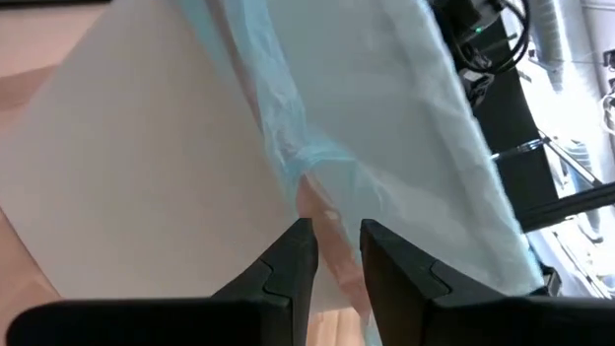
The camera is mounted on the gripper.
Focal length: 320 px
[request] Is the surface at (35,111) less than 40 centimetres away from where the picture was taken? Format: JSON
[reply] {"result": true}
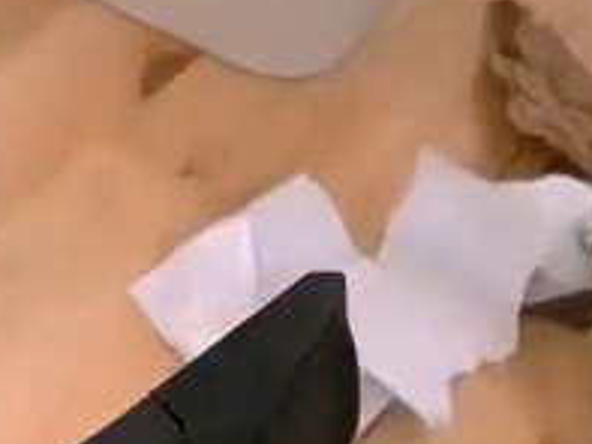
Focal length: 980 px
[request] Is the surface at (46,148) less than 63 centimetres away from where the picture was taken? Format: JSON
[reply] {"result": true}
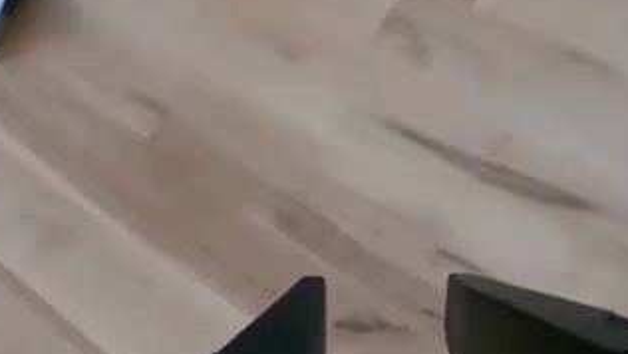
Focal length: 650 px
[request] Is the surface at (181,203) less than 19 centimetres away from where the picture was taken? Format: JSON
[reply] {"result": false}
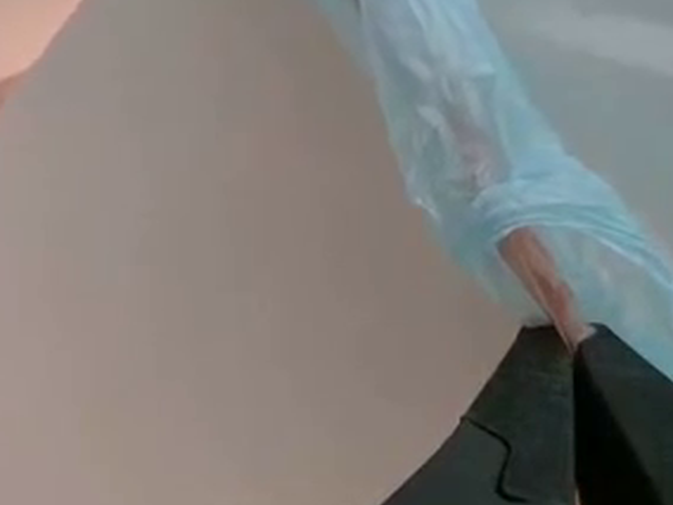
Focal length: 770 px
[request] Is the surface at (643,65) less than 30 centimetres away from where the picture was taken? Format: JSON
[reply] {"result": true}
